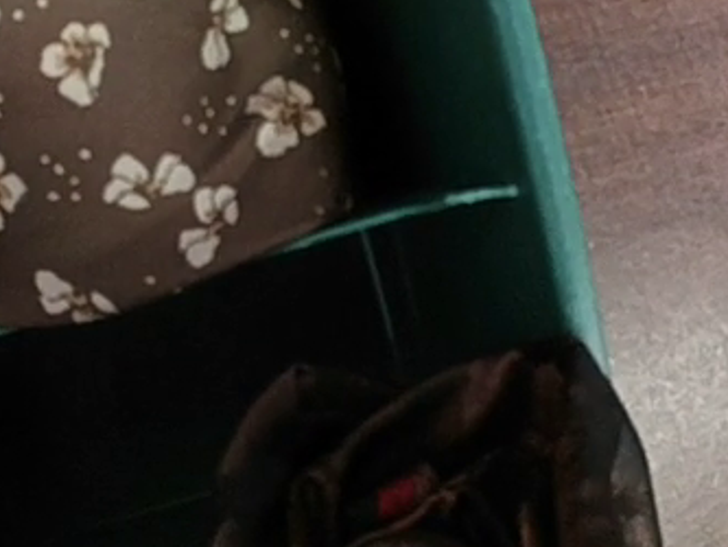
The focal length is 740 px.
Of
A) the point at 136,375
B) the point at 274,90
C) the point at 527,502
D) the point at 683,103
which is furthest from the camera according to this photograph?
the point at 683,103

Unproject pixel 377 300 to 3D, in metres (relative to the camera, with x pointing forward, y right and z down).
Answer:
(0.172, 0.003, 0.006)

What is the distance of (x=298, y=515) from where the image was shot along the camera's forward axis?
8.2cm

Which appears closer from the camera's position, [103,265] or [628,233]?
[103,265]

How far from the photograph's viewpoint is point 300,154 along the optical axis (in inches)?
4.22

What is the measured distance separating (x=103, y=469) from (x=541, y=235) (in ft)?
0.403

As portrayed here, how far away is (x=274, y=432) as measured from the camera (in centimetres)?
9.0

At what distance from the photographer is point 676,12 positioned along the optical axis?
183mm

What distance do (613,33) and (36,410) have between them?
0.173 metres

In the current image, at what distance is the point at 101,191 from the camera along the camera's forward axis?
9.2cm

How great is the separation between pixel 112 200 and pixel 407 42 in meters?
0.053

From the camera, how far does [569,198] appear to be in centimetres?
9.2

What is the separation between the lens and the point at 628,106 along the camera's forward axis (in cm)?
18.3

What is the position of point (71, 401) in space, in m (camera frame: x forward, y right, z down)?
(0.161, -0.068, 0.030)

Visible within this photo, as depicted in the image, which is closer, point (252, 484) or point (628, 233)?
point (252, 484)

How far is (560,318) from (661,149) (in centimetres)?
11.3

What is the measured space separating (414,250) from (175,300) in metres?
0.056

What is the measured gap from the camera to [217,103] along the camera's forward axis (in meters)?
0.099

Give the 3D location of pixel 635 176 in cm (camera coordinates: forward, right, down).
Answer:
(18.6, 7.2, -2.6)

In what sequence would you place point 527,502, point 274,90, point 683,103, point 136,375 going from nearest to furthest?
point 527,502 < point 274,90 < point 136,375 < point 683,103

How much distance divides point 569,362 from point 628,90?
0.121 metres

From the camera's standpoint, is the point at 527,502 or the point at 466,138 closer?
the point at 527,502

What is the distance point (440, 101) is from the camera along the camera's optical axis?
0.111 meters
